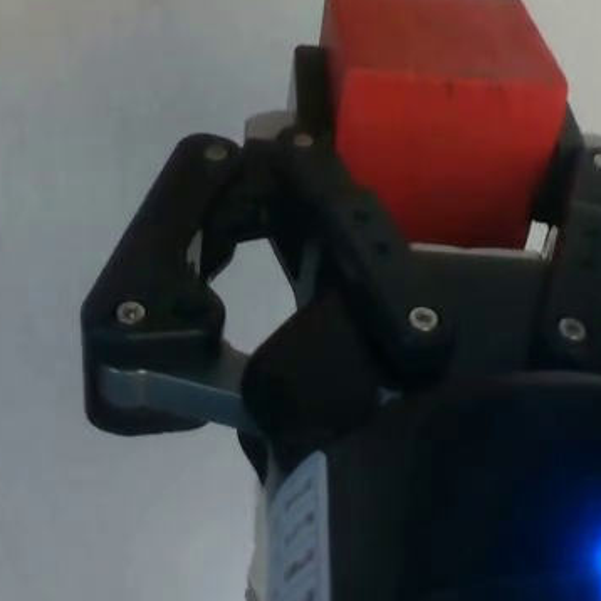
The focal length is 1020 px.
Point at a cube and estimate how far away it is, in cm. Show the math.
Position in the image: (445, 116)
Edges: (335, 110), (562, 126)
Size in pixels = √((562 - 335)² + (126 - 110)²) = 228 px
Real size ≈ 4.2 cm
Distance = focal length × real size / size in pixels = 1020 × 4.2 / 228 = 18.8 cm
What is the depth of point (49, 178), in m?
0.473
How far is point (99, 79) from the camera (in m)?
0.447
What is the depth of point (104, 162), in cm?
47.2
